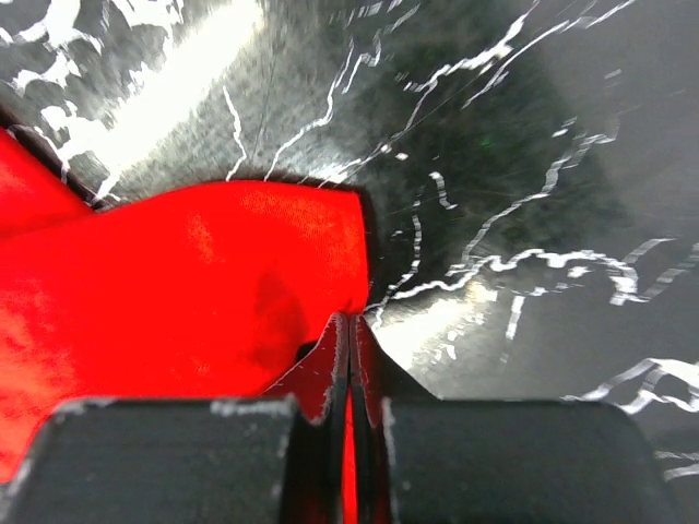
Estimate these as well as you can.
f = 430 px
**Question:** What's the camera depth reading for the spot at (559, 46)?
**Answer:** From the lens, the spot at (559, 46) is about 115 millimetres away.

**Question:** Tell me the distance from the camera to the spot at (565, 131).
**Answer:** Along the camera's viewing axis, the spot at (565, 131) is 123 millimetres out.

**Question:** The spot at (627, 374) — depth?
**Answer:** The picture puts the spot at (627, 374) at a depth of 153 millimetres.

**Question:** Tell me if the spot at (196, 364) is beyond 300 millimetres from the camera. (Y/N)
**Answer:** N

